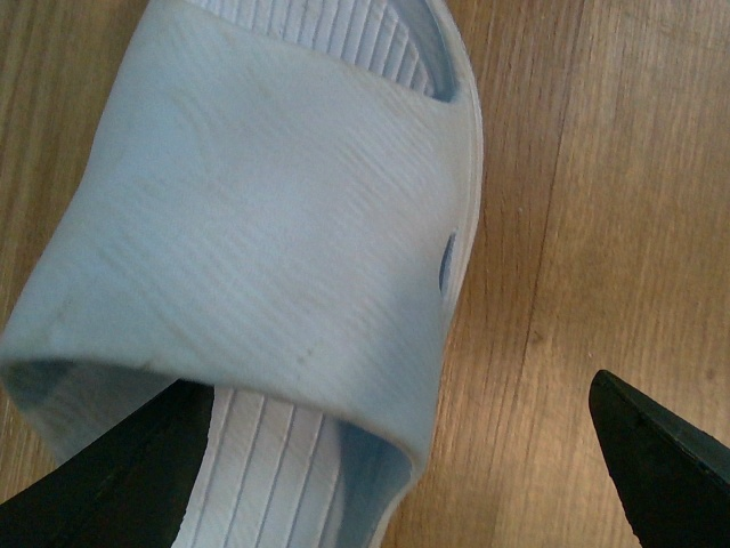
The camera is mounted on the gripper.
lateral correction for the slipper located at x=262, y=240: left
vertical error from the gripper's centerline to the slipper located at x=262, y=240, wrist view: up: 3.5 centimeters
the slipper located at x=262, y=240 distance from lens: 8.2 centimeters
